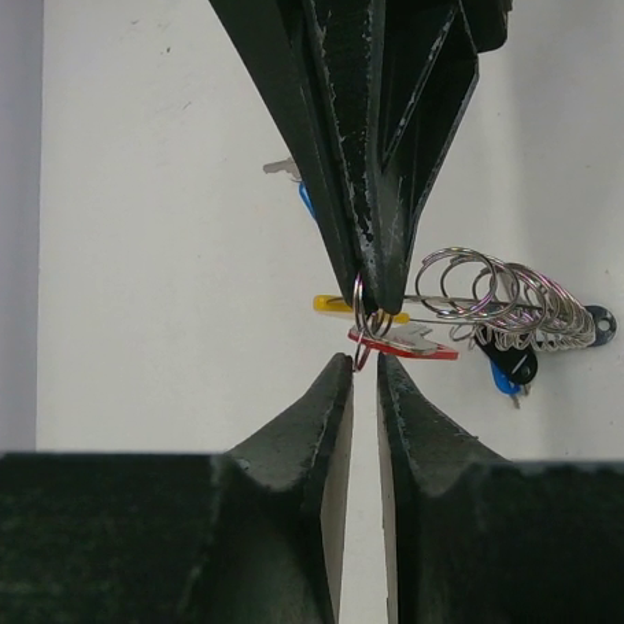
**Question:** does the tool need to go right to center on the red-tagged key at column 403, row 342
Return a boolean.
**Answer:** True

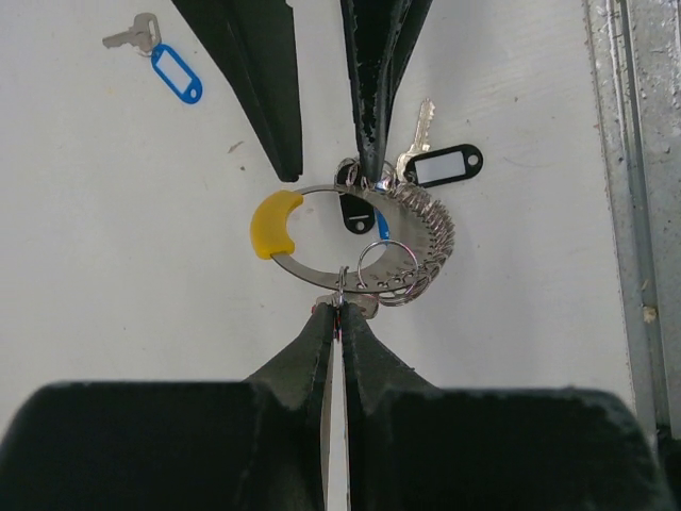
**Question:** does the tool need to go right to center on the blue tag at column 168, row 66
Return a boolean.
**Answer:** False

